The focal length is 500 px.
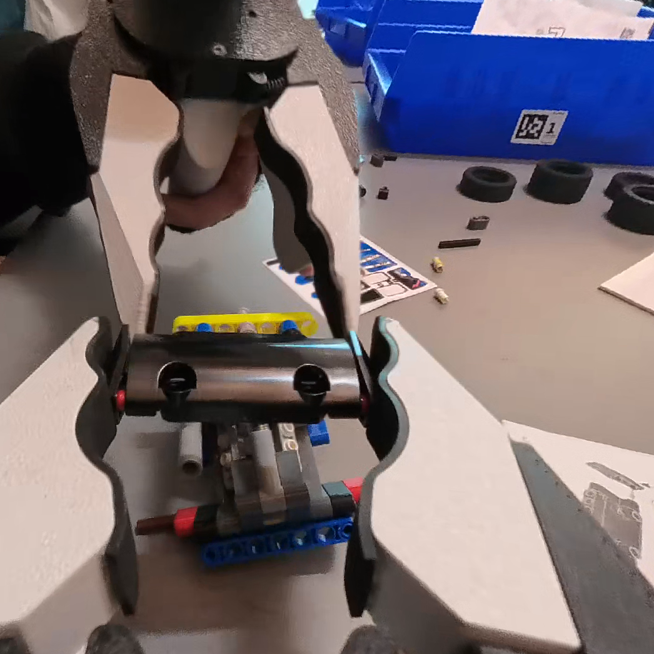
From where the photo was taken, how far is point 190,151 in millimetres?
220

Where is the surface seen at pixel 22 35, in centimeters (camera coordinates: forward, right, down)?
(28.1, -17.9, -17.0)

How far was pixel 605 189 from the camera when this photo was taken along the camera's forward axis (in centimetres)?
49.4

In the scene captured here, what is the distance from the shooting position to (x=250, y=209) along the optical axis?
40.2cm

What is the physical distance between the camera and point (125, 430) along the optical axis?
21.4 centimetres

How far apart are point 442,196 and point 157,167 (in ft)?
1.085

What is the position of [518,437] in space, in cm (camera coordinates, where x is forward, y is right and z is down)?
(24.4, 8.3, 5.1)

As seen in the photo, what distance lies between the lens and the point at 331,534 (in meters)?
0.172

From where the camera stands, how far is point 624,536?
0.199m

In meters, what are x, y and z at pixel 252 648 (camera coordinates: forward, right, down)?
(0.154, -0.025, 0.104)

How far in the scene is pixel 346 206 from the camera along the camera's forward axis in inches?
7.48

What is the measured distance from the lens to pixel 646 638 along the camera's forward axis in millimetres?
65

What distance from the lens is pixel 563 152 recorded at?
0.541 metres
